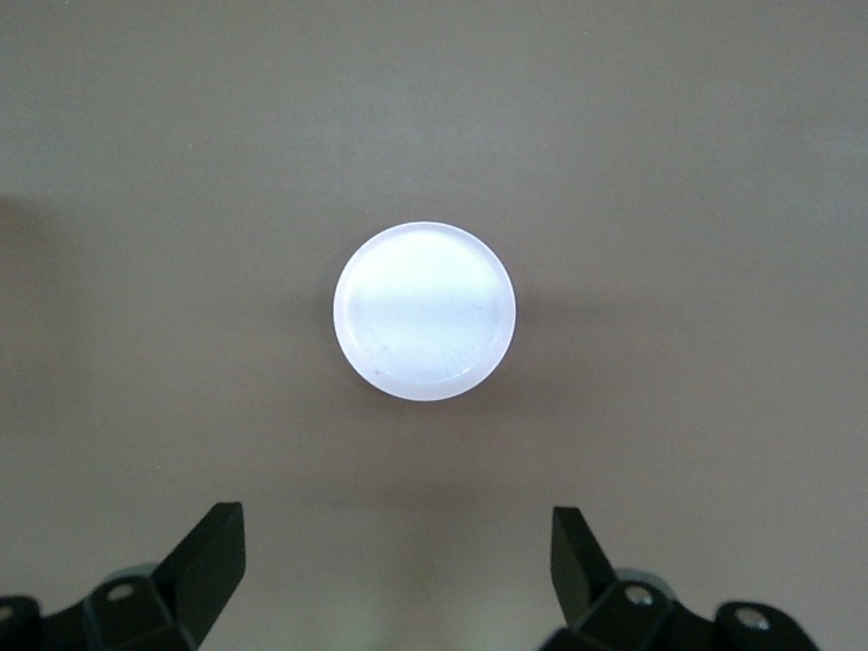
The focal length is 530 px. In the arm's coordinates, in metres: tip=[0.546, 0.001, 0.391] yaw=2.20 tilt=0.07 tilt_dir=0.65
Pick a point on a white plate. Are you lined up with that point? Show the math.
White plate: pixel (423, 297)
Spot straight below the gripper: (422, 316)
Offset right in the picture ≈ 0.002 m
Offset up in the picture ≈ 0.020 m
Picture right, in the arm's axes = (cos(yaw), sin(yaw)) = (cos(2.20), sin(2.20)) = (-0.589, 0.808)
Picture up, in the arm's axes = (-sin(yaw), cos(yaw)) = (-0.808, -0.589)
Move = offset right · picture right + offset up · picture up = 0.002 · (-0.589, 0.808) + 0.020 · (-0.808, -0.589) = (-0.017, -0.010) m
New position = tip + move = (0.546, 0.001) + (-0.017, -0.010) = (0.529, -0.009) m
Length of the move = √((-0.017)² + (-0.010)²) = 0.01972 m
Lined up (within 0.02 m)? 0.01972 < 0.02, so yes
